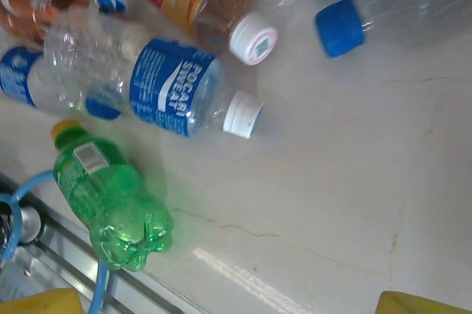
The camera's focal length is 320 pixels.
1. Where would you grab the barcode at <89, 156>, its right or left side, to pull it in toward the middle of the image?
Right
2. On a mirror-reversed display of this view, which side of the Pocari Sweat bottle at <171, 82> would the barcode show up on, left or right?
Right
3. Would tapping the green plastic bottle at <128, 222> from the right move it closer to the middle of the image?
No
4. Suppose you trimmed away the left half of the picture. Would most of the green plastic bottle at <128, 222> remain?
No
